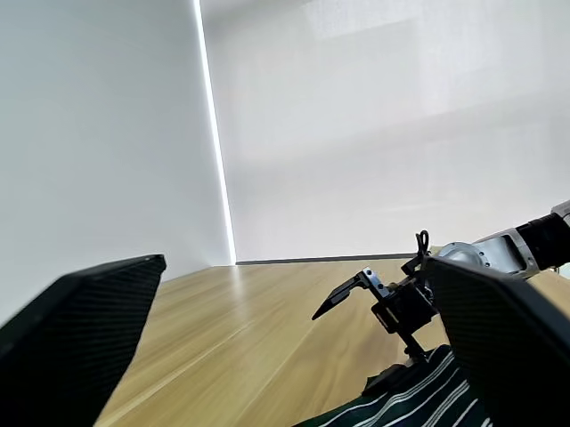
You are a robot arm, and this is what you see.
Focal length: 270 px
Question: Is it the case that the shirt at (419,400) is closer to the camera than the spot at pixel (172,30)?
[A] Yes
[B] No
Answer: A

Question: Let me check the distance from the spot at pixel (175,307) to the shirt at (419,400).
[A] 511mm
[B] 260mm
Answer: A

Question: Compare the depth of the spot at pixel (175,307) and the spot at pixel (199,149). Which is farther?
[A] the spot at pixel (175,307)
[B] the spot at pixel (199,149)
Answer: B

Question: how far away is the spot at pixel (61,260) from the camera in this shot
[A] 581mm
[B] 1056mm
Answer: A

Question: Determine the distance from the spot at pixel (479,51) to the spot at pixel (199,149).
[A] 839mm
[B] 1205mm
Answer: A

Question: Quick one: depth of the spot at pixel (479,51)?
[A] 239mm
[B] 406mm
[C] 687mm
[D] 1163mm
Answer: C

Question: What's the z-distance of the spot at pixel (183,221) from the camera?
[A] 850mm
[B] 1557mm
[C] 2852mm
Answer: A

